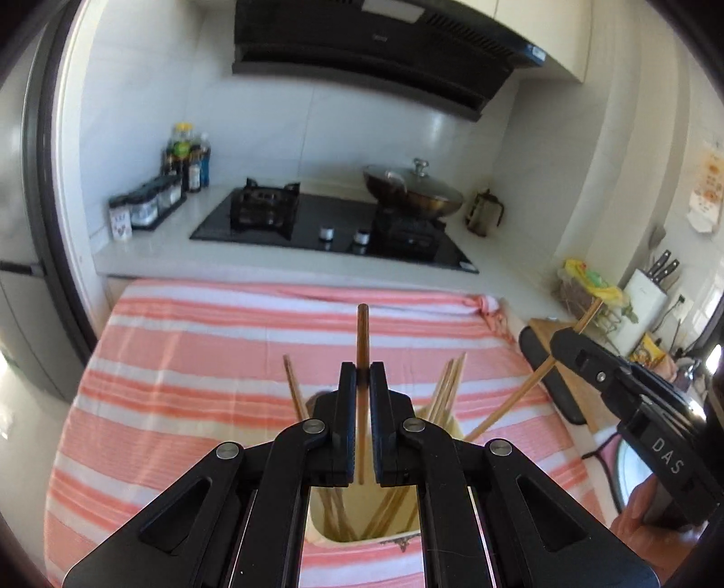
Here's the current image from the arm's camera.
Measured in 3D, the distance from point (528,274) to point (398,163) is 630 millimetres.
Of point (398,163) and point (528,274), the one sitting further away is point (398,163).
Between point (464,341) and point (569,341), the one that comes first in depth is point (569,341).
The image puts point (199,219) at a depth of 644 millimetres.
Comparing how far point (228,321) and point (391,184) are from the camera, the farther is point (391,184).
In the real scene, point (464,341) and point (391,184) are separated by 418 millimetres, point to point.
